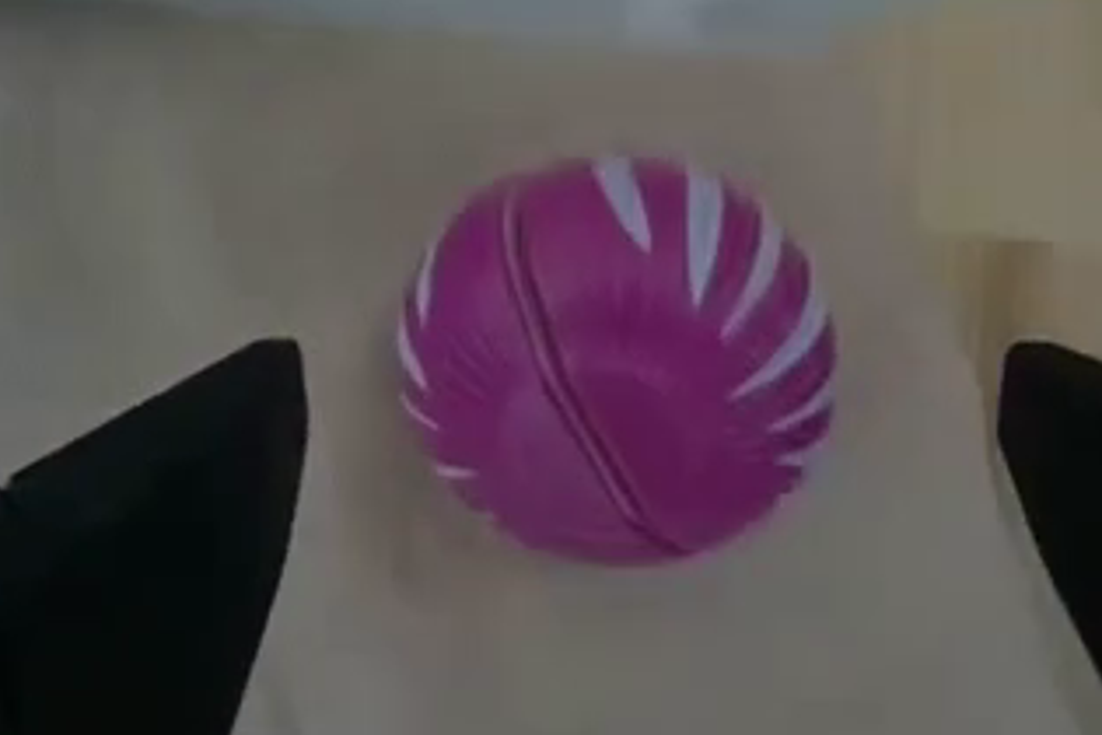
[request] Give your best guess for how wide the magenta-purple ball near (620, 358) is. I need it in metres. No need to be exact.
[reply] around 0.05 meters
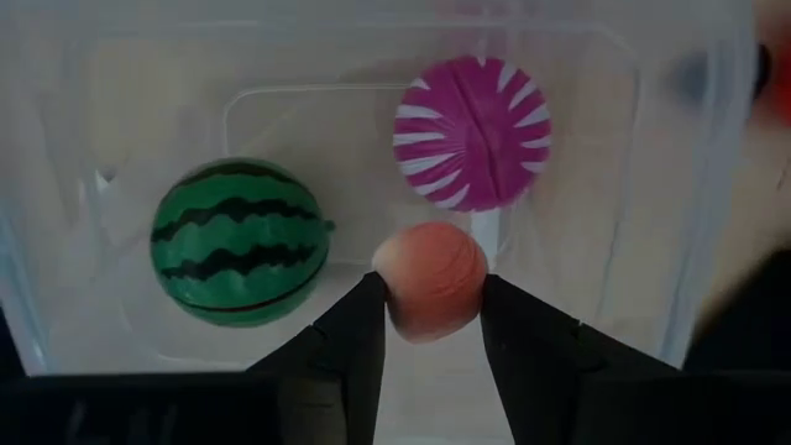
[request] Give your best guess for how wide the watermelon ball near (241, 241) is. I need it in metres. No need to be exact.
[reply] around 0.05 meters
